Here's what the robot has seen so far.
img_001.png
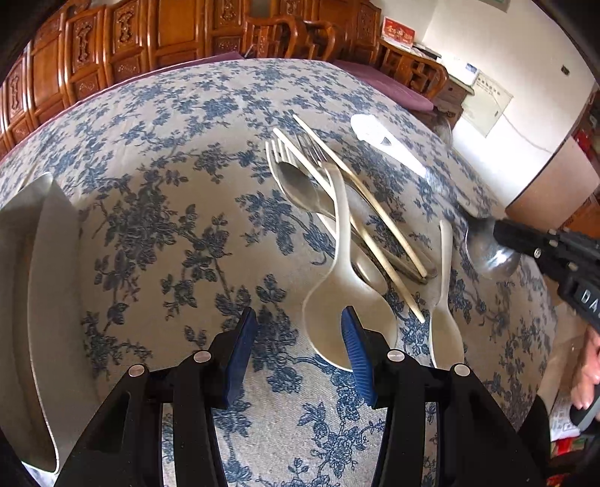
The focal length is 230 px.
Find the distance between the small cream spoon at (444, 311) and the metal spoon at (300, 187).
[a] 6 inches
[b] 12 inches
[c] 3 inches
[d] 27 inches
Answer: [a]
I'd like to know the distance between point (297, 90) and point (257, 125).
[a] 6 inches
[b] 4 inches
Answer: [a]
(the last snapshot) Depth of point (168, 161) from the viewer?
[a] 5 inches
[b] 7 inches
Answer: [b]
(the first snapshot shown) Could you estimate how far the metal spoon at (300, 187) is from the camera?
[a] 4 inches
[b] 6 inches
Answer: [b]
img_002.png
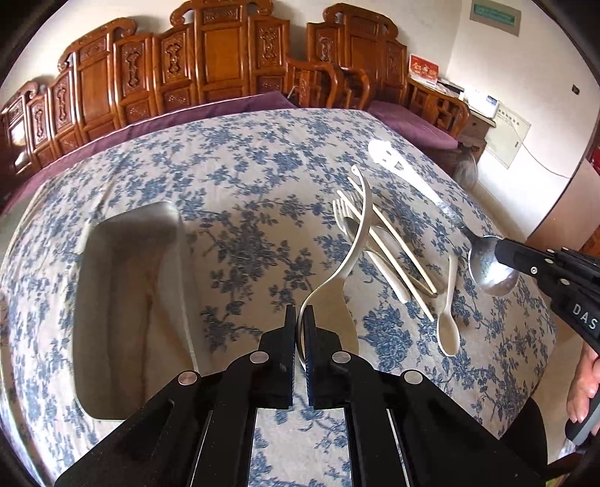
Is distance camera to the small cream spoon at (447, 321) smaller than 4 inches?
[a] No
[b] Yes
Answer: [a]
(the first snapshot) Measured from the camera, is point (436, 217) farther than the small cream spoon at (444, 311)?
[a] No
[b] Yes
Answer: [b]
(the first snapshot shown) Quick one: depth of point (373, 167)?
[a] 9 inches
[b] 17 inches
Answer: [a]
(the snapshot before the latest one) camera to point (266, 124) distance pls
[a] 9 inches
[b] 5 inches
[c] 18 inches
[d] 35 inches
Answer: [a]
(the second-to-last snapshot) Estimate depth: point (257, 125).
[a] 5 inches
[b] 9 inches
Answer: [b]
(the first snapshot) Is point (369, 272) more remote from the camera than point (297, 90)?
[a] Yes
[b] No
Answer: [b]
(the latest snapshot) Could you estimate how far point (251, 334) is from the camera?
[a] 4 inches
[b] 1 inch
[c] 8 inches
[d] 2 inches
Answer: [c]
